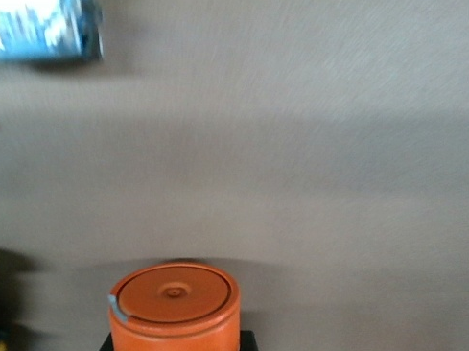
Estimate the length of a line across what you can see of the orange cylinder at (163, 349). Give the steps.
True size ≈ 4.3 cm
Edges: (114, 349), (238, 349)
Apparent size = 238 - 114 = 124 px
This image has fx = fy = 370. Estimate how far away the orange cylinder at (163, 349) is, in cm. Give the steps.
Distance from the camera = focal length × true size / apparent size = 370 × 4.3 / 124 = 12.8 cm
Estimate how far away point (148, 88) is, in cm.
13.6
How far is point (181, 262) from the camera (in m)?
0.154
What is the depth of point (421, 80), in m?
0.136
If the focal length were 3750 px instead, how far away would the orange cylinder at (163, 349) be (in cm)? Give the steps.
Distance from the camera = focal length × true size / apparent size = 3750 × 4.3 / 124 = 130.0 cm
